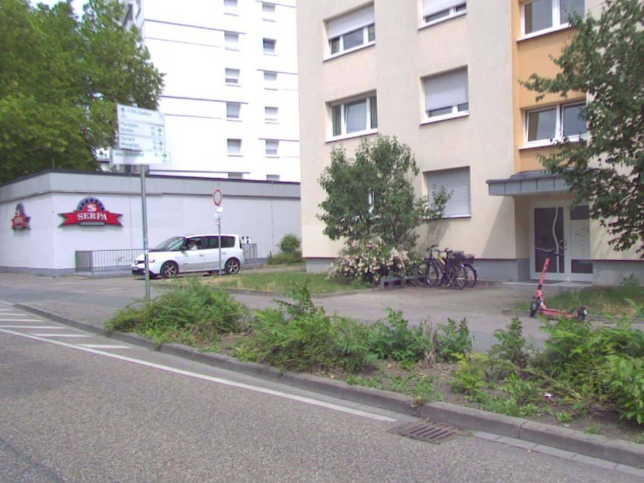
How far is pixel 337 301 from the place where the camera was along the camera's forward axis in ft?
49.0

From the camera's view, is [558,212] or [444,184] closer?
[558,212]

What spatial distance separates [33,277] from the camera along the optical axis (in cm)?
2858

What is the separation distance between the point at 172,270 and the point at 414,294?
11.8 meters

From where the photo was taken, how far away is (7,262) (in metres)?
31.8

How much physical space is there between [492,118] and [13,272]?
25.2 m

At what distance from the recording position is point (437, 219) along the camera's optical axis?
56.5ft

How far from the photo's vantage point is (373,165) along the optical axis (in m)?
17.3

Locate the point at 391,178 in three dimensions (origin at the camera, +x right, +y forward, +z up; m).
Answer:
(1.99, 17.26, 1.74)

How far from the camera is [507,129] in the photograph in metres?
15.7

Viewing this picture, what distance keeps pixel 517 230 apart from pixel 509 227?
241mm

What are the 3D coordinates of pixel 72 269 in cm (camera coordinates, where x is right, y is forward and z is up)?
(-1066, 2697, -119)

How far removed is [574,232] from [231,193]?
20307 mm

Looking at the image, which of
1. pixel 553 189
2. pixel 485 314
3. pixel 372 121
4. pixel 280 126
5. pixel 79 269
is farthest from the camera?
pixel 280 126

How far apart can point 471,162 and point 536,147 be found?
5.87ft

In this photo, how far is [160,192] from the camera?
29531 millimetres

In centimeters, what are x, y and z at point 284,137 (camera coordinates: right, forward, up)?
(-309, 5146, 845)

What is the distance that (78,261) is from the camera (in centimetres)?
2708

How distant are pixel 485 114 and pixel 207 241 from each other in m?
13.6

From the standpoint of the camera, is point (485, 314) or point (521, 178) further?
point (521, 178)

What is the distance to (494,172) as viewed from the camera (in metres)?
16.0

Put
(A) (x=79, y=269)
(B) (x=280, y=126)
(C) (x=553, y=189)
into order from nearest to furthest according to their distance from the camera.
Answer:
(C) (x=553, y=189), (A) (x=79, y=269), (B) (x=280, y=126)

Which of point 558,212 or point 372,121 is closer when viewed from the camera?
point 558,212
